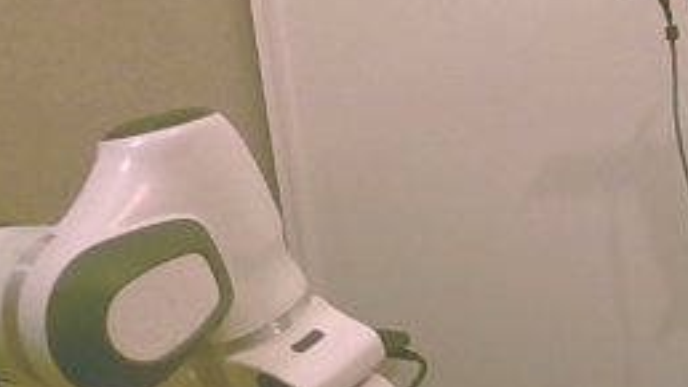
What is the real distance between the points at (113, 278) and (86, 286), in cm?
1.4
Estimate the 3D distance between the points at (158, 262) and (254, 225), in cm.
7.7
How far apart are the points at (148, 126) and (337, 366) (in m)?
0.173
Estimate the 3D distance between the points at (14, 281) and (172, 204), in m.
0.094
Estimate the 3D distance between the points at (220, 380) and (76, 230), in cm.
13.4
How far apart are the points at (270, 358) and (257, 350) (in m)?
0.011
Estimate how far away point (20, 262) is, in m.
0.571
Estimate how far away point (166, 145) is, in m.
0.573
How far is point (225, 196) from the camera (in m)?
0.590
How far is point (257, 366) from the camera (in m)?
0.609
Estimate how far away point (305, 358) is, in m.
0.605
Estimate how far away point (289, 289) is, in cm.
62.6
